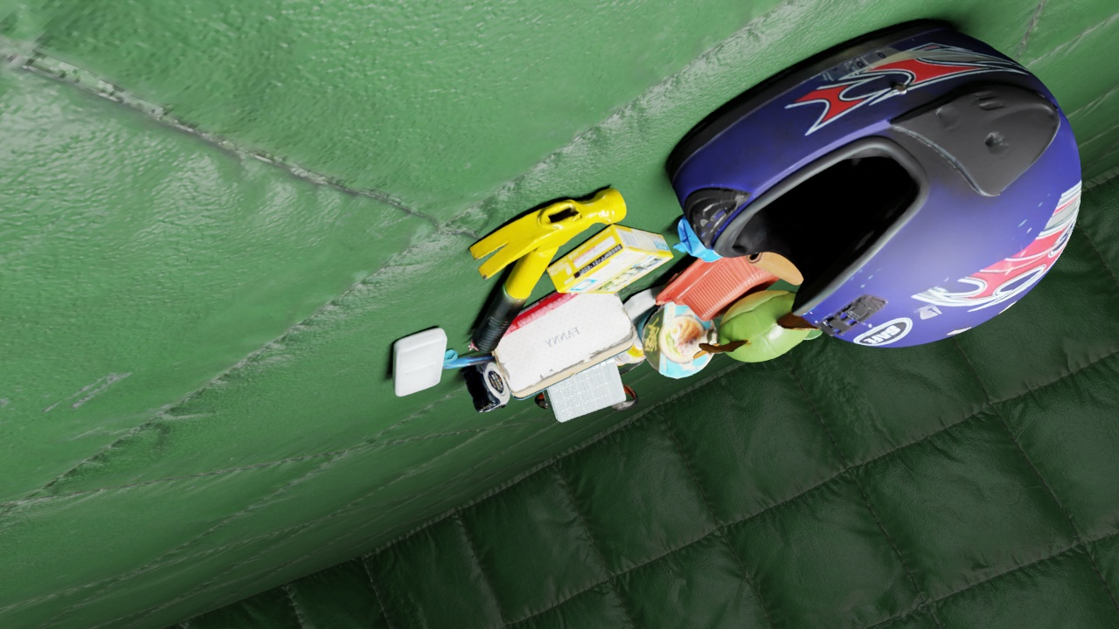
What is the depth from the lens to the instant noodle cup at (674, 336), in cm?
119.3
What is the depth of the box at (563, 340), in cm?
96.9
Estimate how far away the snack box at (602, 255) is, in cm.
85.1
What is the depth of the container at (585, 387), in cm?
124.1
